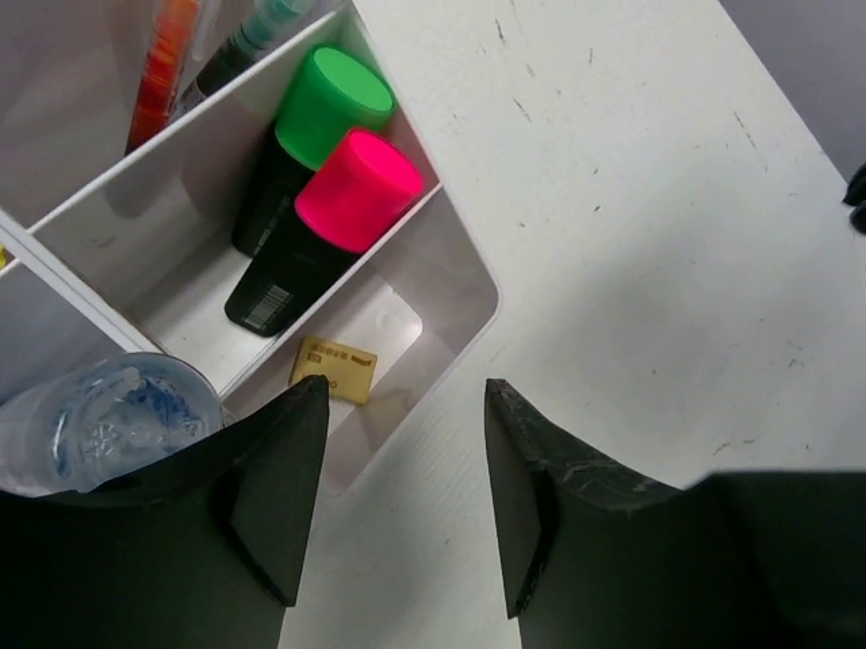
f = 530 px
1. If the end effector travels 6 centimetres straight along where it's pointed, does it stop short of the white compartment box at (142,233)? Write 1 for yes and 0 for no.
0
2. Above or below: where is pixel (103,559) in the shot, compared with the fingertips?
Below
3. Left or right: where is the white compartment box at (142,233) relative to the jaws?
Left
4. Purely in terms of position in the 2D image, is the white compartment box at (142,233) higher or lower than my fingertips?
Higher
